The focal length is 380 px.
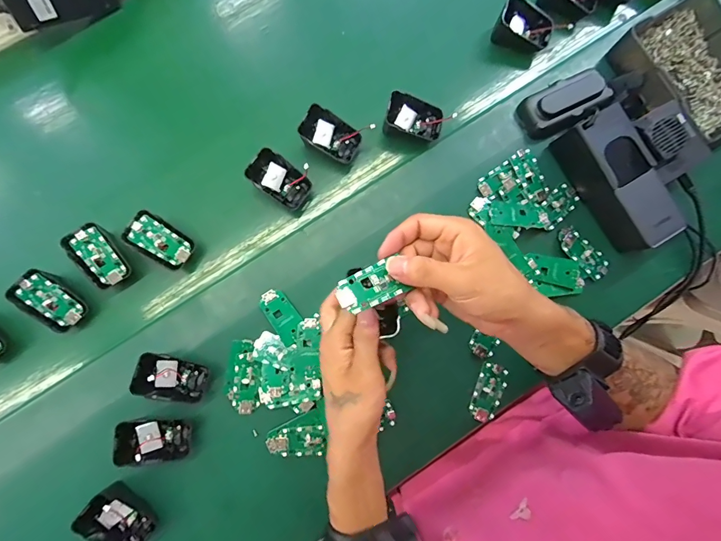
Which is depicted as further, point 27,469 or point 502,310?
point 27,469

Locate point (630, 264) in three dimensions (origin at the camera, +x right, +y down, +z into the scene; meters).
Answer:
(0.319, -0.007, 0.451)

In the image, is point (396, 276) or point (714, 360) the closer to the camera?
point (396, 276)

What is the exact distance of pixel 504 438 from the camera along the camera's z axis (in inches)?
17.82

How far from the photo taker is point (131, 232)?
0.411 m

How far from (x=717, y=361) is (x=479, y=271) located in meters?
0.248

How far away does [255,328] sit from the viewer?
42.1cm

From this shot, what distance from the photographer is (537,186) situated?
45.4cm

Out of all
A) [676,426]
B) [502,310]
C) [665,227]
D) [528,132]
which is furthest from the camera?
[528,132]

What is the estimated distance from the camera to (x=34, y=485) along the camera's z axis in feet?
1.395

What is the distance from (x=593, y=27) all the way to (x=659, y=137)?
18.7 centimetres

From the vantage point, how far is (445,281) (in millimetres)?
287

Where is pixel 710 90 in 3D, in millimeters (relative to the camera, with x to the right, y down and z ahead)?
(431, -222, 470)

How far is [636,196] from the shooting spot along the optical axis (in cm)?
40.7

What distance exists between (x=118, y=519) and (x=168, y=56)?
586 millimetres

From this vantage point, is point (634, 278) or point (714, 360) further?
point (634, 278)

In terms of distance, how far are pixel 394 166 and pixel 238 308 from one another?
247 mm

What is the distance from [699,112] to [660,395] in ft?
1.178

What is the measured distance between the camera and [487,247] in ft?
0.971

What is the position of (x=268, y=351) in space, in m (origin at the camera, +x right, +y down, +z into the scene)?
(-0.100, 0.087, 0.413)

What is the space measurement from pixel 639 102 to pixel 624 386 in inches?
13.32

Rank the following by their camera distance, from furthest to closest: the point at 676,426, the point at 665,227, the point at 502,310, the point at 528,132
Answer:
the point at 528,132
the point at 665,227
the point at 676,426
the point at 502,310

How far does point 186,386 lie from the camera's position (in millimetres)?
408
